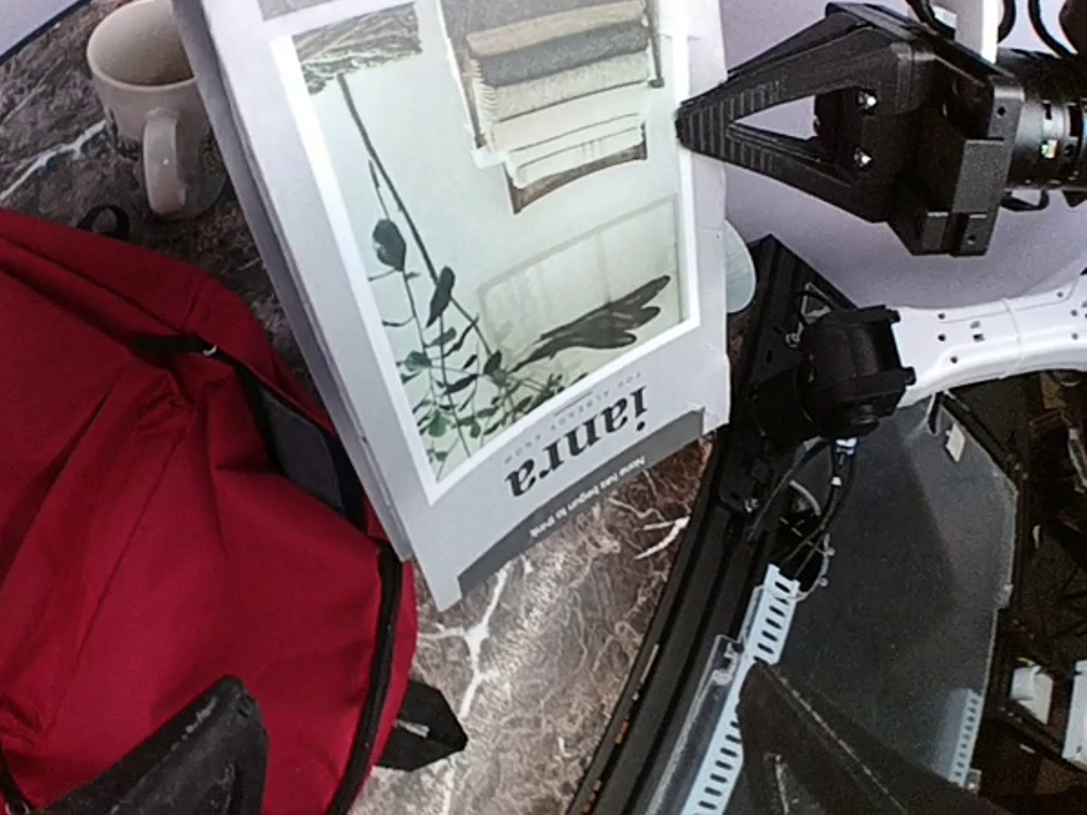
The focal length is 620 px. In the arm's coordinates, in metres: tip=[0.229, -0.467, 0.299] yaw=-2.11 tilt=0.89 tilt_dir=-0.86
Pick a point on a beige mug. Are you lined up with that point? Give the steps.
Beige mug: at (140, 98)
Where the gripper would land if it went straight down: (353, 665)
Error right in the image ≈ -0.148 m
Error up in the image ≈ 0.263 m
Image right, in the arm's axes = (cos(yaw), sin(yaw)) = (cos(-2.11), sin(-2.11)) = (-0.513, -0.858)
Image up, in the arm's axes = (-sin(yaw), cos(yaw)) = (0.858, -0.513)
Move = error right × image right + error up × image up = -0.148 × (-0.513, -0.858) + 0.263 × (0.858, -0.513) = (0.302, -0.008) m
New position = tip + move = (0.229, -0.467) + (0.302, -0.008) = (0.531, -0.475) m
Distance to move = √(0.302² + (-0.008)²) = 0.302 m
Lined up (within 0.02 m)? 0.302 ≥ 0.02, so no
